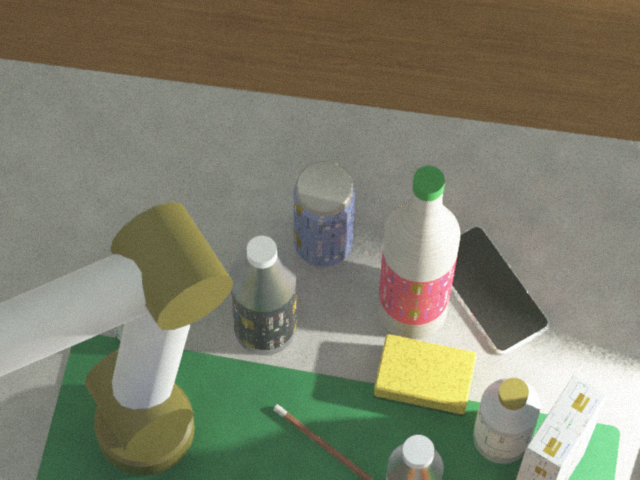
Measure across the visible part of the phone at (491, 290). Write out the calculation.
Actual span ≈ 7.1 cm
Endpoints: (465, 309), (515, 273)
Apparent span = sqrt((515 - 465)^2 + (309 - 273)^2) = 62 px
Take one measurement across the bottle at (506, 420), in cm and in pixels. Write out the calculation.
Actual span ≈ 5.8 cm
Endpoints: (478, 412), (534, 428)
Apparent span = sqrt((534 - 478)^2 + (428 - 412)^2) = 58 px
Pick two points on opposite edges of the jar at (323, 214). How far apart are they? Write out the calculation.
Actual span ≈ 6.4 cm
Endpoints: (293, 214), (353, 214)
Apparent span = 353 - 293 = 60 px
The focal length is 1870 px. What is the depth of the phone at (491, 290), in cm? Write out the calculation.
Depth = focal length * actual span / apparent span = 1870 * 7.1 / 62 = 214.1 cm
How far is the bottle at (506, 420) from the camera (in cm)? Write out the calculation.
Depth = focal length * actual span / apparent span = 1870 * 5.8 / 58 = 187.0 cm
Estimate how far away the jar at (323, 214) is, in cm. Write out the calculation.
Depth = focal length * actual span / apparent span = 1870 * 6.4 / 60 = 199.5 cm
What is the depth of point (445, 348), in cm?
199.3
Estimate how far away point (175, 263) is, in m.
1.645
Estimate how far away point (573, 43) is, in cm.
328.8
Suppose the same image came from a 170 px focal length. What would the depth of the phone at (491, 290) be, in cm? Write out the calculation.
Depth = focal length * actual span / apparent span = 170 * 7.1 / 62 = 19.5 cm
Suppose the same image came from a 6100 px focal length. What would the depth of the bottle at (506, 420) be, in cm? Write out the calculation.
Depth = focal length * actual span / apparent span = 6100 * 5.8 / 58 = 610.0 cm
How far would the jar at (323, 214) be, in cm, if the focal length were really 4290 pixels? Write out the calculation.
Depth = focal length * actual span / apparent span = 4290 * 6.4 / 60 = 457.6 cm
